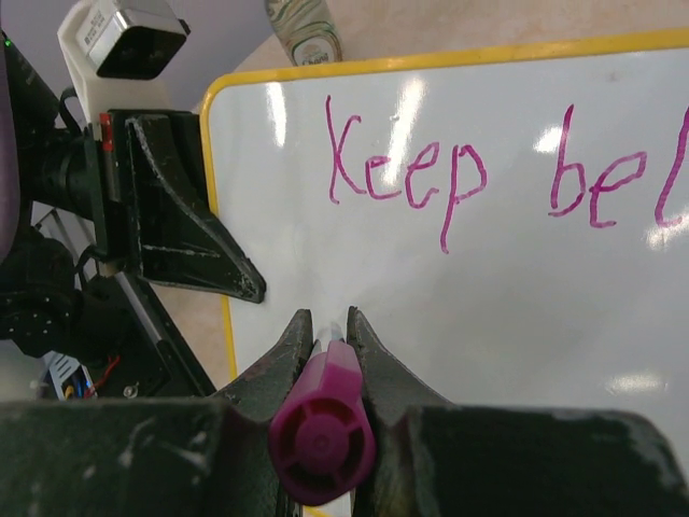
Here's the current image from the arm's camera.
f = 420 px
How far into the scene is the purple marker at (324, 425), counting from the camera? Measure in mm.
Approximately 65 mm.
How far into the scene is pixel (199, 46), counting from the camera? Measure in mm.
Approximately 639 mm.
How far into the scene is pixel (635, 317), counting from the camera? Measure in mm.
Approximately 159 mm.
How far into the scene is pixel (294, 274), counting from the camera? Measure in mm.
Approximately 237 mm.
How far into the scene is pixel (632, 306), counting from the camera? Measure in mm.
Approximately 159 mm.
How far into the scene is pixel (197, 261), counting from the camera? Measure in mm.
Approximately 259 mm.
